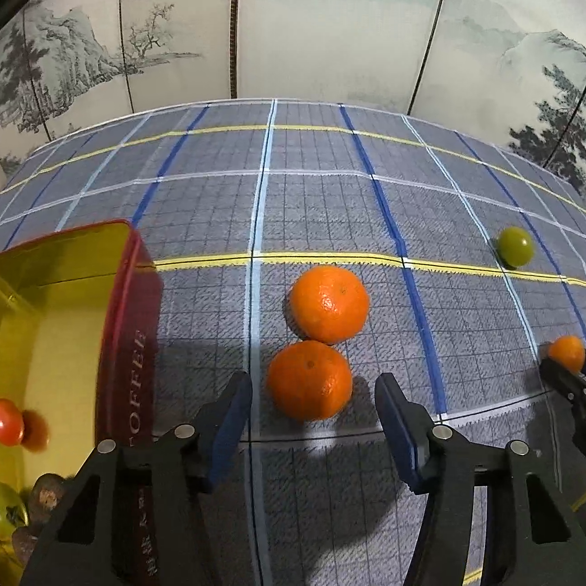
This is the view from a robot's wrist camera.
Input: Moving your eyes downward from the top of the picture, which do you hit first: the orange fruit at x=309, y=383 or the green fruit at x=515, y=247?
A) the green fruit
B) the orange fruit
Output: A
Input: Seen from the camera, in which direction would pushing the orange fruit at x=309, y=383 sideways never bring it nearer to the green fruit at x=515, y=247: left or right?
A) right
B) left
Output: B
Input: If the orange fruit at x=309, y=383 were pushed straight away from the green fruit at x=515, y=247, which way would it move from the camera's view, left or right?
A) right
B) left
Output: B
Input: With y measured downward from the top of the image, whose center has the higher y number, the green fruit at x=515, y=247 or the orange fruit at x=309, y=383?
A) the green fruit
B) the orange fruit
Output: B
